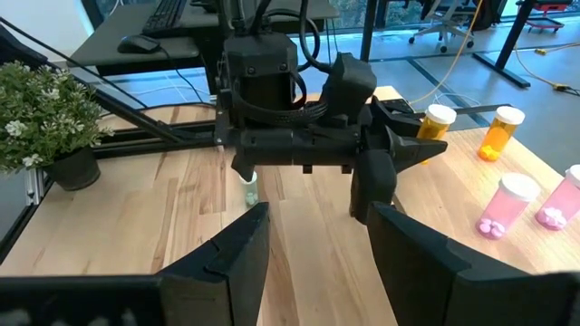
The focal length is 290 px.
The forward distance from the fingertips along the tool axis to the orange bottle @ <510, 117> is 8.6 in.
Relative to the jaws, the side-to-side position of the orange bottle @ <510, 117> is 8.8 in right.
Aligning the TCP with the pink bottle @ <518, 190> requires a shift to the right.
Along where the gripper points, the separation between its tips and the pink bottle @ <518, 190> is 4.7 in.
